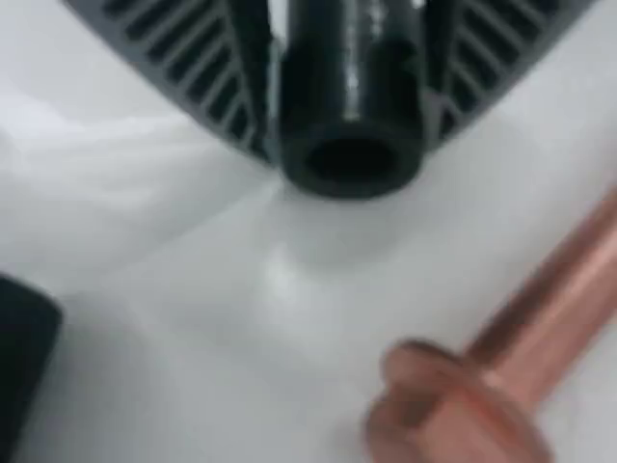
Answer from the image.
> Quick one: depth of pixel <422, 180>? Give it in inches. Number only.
4.6
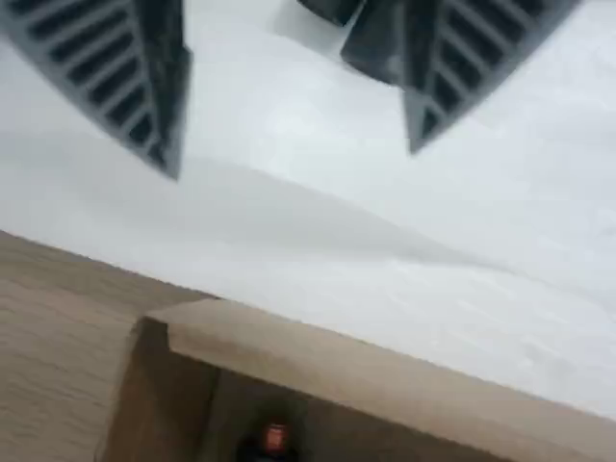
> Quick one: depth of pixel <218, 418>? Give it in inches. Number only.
9.2
